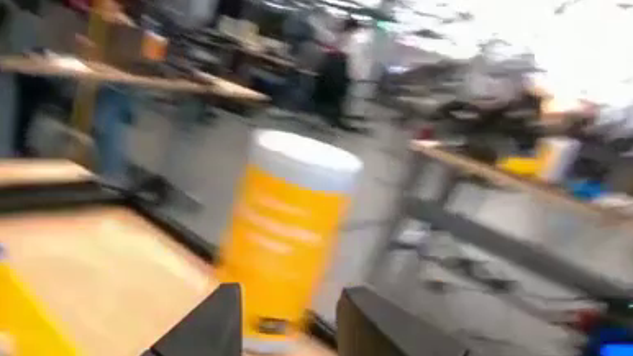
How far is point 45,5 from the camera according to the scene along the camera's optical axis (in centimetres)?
203.7

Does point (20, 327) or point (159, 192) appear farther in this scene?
point (159, 192)

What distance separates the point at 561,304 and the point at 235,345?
283.9cm

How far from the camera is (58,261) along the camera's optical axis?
1.850ft

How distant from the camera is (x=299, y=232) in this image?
503 millimetres

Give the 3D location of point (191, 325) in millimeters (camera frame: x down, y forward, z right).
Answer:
(23, 80, -20)

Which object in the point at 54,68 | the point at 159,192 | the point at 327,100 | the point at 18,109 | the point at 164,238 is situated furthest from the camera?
the point at 327,100

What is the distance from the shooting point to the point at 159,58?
8.945 ft

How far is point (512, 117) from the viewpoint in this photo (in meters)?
2.775

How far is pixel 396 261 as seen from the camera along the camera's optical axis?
2953 millimetres

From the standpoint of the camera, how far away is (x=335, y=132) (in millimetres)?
4603

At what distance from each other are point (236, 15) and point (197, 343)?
16.027ft

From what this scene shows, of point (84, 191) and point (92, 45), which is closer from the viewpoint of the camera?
point (84, 191)

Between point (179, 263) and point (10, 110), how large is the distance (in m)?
2.046

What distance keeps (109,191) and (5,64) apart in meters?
1.453

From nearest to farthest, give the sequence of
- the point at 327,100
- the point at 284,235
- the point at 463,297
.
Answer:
the point at 284,235 < the point at 463,297 < the point at 327,100

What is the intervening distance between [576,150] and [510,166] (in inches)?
9.99

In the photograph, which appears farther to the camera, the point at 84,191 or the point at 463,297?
the point at 463,297

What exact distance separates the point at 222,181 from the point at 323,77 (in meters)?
1.537

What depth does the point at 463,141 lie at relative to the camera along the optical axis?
2.761 m

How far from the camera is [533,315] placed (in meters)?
2.689

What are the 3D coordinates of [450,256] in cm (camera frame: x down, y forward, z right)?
(41.8, 289.6, 68.4)

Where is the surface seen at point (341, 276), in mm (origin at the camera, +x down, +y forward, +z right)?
(504, 2736, 121)
